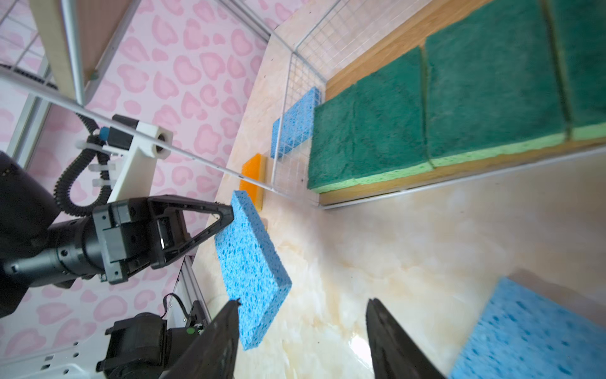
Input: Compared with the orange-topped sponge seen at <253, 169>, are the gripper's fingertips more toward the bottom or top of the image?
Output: bottom
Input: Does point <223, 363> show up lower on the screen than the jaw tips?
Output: yes
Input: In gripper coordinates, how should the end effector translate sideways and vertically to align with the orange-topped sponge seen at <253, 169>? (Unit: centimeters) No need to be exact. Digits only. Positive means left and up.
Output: [9, -7]
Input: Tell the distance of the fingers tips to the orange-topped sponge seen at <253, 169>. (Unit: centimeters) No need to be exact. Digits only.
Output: 37
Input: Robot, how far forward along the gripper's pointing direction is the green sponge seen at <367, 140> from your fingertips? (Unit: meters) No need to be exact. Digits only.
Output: 0.15
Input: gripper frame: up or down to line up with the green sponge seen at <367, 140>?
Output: up
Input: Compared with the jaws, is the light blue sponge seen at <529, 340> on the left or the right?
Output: right
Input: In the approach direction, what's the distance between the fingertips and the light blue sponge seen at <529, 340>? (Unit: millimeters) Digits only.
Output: 7
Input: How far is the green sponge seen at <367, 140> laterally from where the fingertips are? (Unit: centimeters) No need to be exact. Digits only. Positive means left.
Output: -7
